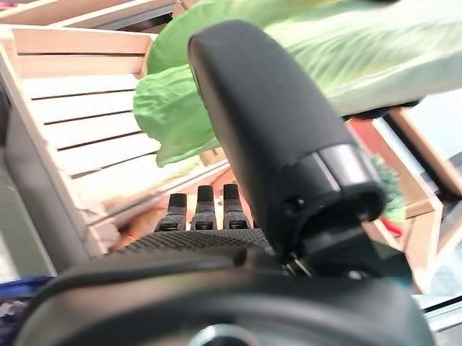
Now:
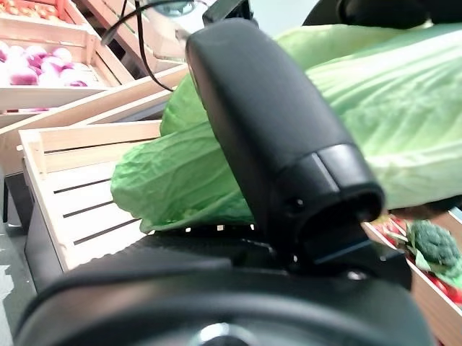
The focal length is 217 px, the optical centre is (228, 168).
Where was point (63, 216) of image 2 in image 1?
[44, 124]
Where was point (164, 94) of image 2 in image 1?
[150, 1]
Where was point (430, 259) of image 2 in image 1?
hidden
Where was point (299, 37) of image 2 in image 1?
out of view
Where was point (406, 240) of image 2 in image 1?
hidden
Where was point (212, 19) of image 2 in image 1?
out of view
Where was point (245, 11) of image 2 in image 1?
out of view
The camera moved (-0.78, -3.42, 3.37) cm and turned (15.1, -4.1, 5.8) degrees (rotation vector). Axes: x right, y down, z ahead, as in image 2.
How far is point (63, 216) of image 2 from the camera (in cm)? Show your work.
Same point in image 1: (44, 124)
Lens distortion: small
Corrected for the turn = (44, 124) rotated by (-15.1, 4.1, -5.8) degrees = (70, 199)
Shift in y = 199 − 216 = -17 px
Pixels from centre = 199 − 168 = 31 px
Depth = (focal length × move down − pixels from centre × move ahead) ÷ shift = (217 × (-3.42) − 31 × 3.37) ÷ (-17) = (-742.14 − 104.47) ÷ (-17) = -846.61 ÷ (-17) = 49.8 cm
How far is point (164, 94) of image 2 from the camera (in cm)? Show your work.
Same point in image 1: (150, 1)
Lens distortion: small
Corrected for the turn = (150, 1) rotated by (-15.1, 4.1, -5.8) degrees = (165, 87)
Shift in y = 87 − 94 = -7 px, too small to triangulate
Depth by eye ≈ 66.6 cm
